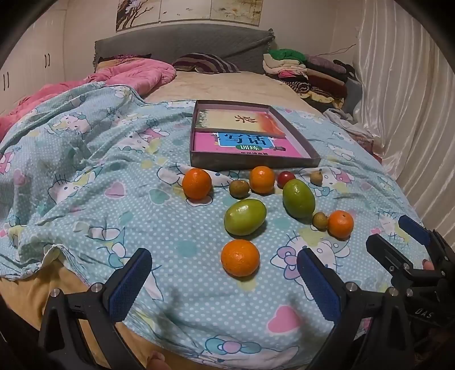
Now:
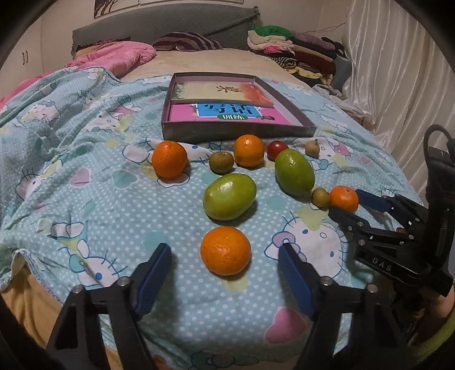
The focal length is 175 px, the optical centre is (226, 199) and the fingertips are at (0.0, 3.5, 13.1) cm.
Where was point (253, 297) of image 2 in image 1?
[259, 295]
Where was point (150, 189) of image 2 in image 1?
[181, 206]
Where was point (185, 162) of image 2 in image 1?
[209, 187]
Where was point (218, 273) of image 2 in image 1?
[234, 274]
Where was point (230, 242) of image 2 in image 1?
[245, 250]
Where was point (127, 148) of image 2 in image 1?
[161, 170]
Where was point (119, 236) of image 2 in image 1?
[156, 242]
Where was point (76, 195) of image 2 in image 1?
[111, 205]
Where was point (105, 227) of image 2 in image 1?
[143, 234]
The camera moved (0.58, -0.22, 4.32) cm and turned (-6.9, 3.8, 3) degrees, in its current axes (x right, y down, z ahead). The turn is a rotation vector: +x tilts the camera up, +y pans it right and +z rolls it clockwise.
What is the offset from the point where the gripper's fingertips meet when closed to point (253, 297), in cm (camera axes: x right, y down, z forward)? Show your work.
In image 1: (259, 295)
Lens distortion: significant, but it mostly cancels in the depth
Corrected for the turn = (259, 295) rotated by (6.9, -3.8, -3) degrees = (250, 267)
Parallax in y = 267 - 297 = -30 px
Pixels from centre = 267 - 199 = 68 px
Depth = (focal length * move down - pixels from centre * move ahead) / parallax = (175 * (-0.22) - 68 * 4.32) / (-30) = (-38.5 - 293.76) / (-30) = -332.26 / (-30) = 11.1 cm
Right of the camera ~ 2.0 cm
Down from the camera ~ 7.1 cm
Offset = (right, down, depth) - fingertips = (2.0, 7.1, 11.1) - (0.0, 3.5, 13.1) = (2.0, 3.6, -2.0) cm
Between the fingers? no
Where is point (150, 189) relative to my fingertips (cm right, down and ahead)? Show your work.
In image 1: (181, 206)
Lens distortion: too large to triangulate
Depth by eye ~ 15.6 cm
Right of the camera ~ -7.2 cm
Down from the camera ~ -1.0 cm
Offset = (right, down, depth) - fingertips = (-7.2, -1.0, 15.6) - (0.0, 3.5, 13.1) = (-7.2, -4.5, 2.5) cm
Between the fingers? no
